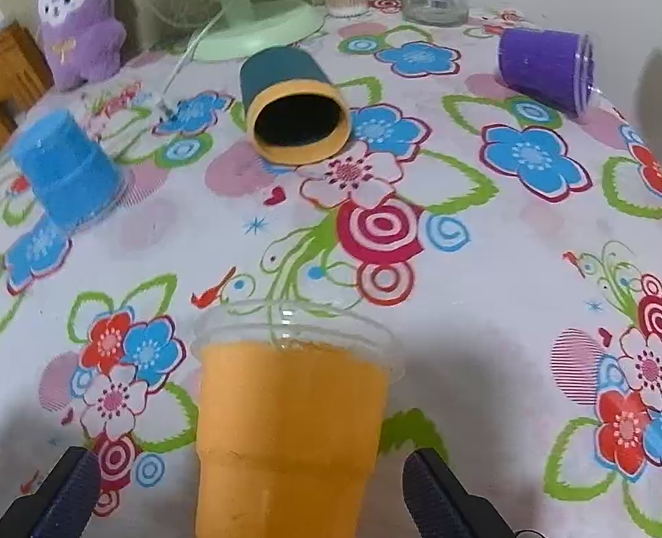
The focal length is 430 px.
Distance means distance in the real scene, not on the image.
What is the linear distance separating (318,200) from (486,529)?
21.1cm

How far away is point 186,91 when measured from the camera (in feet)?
1.33

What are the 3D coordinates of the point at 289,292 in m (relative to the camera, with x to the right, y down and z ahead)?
(-0.021, 0.012, 0.220)

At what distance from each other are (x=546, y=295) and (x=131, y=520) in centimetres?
22.6

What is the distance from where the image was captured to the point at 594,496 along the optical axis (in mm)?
136

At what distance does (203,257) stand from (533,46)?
0.979 ft

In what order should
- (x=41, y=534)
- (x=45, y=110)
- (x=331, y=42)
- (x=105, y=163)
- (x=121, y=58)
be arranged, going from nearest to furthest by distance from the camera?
(x=41, y=534)
(x=105, y=163)
(x=331, y=42)
(x=45, y=110)
(x=121, y=58)

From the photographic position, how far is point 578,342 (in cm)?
18.1

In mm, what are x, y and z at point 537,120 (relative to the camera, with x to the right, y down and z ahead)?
(166, -120, 296)

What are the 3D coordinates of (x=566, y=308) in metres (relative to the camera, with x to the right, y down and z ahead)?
(0.121, 0.015, 0.194)

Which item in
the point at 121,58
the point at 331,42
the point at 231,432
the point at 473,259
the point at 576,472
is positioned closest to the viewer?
the point at 231,432

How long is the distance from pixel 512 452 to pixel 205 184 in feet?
0.82

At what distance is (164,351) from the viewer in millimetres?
206

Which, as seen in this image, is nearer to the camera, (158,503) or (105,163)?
(158,503)

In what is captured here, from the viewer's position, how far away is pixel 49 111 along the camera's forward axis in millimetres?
479

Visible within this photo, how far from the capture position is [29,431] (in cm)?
18.2

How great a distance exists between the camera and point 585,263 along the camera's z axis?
0.688 feet

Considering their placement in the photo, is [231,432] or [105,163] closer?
[231,432]

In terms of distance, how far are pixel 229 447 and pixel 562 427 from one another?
0.14m

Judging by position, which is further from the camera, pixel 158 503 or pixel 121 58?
pixel 121 58

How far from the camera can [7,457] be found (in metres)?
0.17

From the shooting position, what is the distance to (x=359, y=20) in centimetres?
46.9
